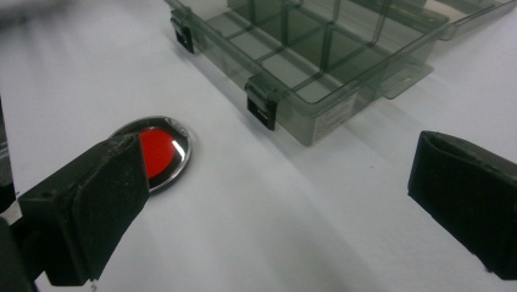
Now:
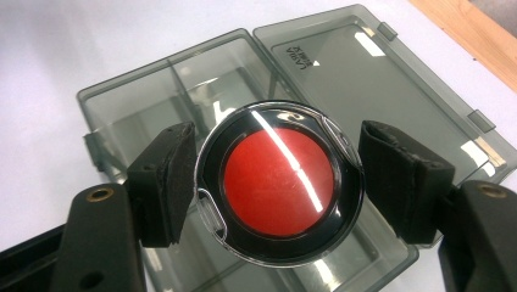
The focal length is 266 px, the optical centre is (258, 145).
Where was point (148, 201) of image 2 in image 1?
on the gripper
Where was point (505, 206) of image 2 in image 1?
on the gripper
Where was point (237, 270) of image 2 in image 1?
[302, 88]
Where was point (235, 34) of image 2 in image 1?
out of view
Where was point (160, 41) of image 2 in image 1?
out of view
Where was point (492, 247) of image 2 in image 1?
on the gripper
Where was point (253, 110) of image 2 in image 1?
out of view
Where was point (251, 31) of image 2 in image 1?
out of view
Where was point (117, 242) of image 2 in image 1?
on the gripper
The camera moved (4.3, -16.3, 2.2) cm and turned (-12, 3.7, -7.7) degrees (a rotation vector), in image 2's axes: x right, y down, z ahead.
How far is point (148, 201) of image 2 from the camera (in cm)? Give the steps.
Same point in image 1: it moves with the camera, so can't triangulate
Estimated depth ≈ 6.9 cm
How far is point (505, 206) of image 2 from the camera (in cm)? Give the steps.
Same point in image 1: it moves with the camera, so can't triangulate
Estimated depth ≈ 6.1 cm
